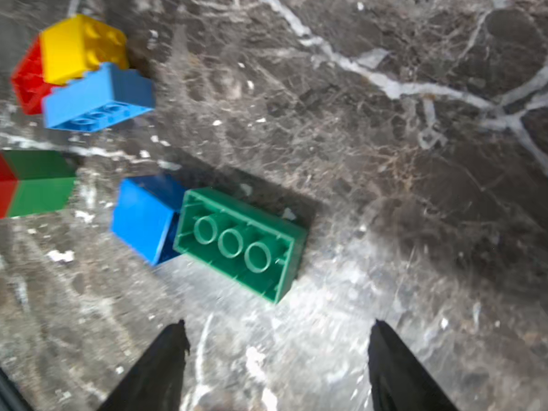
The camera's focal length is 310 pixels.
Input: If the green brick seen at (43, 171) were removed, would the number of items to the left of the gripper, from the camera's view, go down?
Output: Yes.
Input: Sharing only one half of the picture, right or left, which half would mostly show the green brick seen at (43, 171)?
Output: Left.
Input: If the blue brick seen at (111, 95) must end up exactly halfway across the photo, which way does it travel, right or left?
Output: Right.
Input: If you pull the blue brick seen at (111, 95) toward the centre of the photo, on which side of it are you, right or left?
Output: Right.
